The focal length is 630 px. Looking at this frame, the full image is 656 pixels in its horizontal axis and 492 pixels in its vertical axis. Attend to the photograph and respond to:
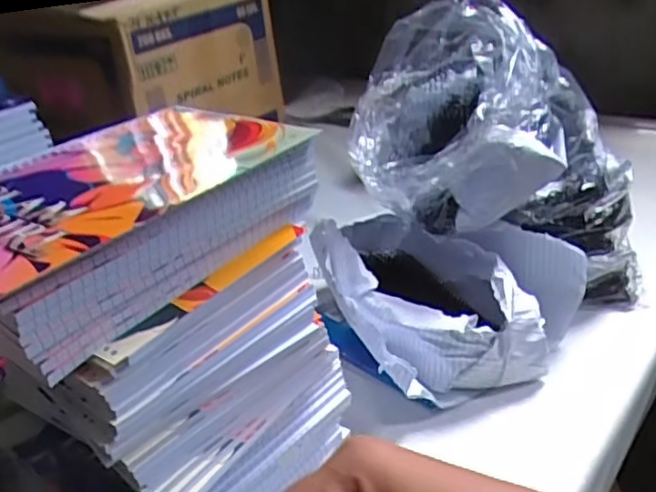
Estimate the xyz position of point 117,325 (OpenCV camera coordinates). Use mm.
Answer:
(-105, 40, 311)

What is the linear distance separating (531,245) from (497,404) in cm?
14.9

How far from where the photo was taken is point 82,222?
0.965 ft

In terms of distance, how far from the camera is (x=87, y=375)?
0.307 metres

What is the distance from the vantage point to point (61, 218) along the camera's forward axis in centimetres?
30.3

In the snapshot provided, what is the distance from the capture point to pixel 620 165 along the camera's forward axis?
0.632 metres

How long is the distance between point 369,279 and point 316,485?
0.390 meters

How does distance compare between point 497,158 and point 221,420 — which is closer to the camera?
point 221,420

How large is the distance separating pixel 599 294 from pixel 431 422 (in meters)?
0.231

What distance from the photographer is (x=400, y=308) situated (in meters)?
0.579

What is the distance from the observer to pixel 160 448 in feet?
1.105

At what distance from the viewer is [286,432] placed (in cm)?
43.4

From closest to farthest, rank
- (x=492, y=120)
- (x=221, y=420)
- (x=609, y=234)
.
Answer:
(x=221, y=420), (x=492, y=120), (x=609, y=234)

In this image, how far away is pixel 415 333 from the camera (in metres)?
0.541

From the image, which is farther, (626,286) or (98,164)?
(626,286)

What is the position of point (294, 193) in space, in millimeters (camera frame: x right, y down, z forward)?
(-20, -32, 383)

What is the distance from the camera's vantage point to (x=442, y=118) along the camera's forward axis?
607 millimetres

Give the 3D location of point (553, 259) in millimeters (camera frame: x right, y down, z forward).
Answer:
(208, 12, 584)

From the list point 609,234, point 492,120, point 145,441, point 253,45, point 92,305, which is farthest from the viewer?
point 253,45

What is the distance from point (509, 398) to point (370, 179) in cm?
22.7

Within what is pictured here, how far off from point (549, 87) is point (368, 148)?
6.79 inches

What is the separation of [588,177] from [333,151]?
598 mm
